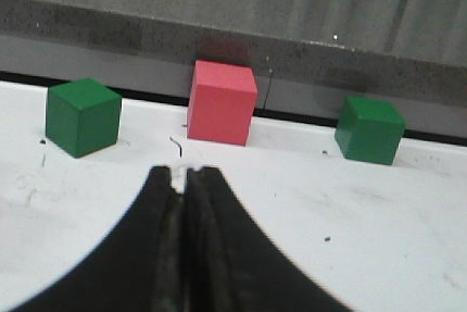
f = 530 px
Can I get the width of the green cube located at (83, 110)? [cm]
6.4 cm

